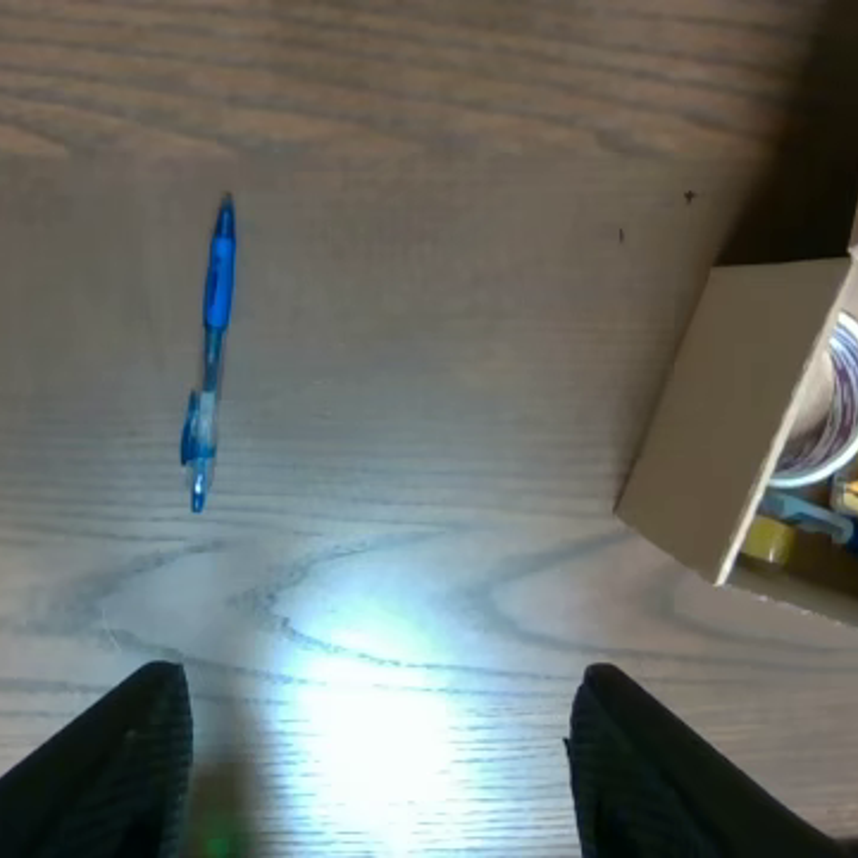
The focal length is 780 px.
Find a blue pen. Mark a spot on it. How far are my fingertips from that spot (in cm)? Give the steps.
Where the fingertips would meet: at (366, 704), depth ~ 9.5 cm
Blue pen: at (196, 444), depth ~ 36.9 cm
Ahead = object depth - fingertip depth = 36.9 - 9.5 = 27.4 cm
Right of the fingertips ~ -8.4 cm
Down from the fingertips ~ -2.7 cm
Total distance = sqrt(ahead**2 + right**2 + down**2) = sqrt(27.4**2 + (-8.4)**2 + (-2.7)**2) = 28.8 cm
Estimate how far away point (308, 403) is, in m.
0.37
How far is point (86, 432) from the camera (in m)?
0.36
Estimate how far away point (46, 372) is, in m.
0.36
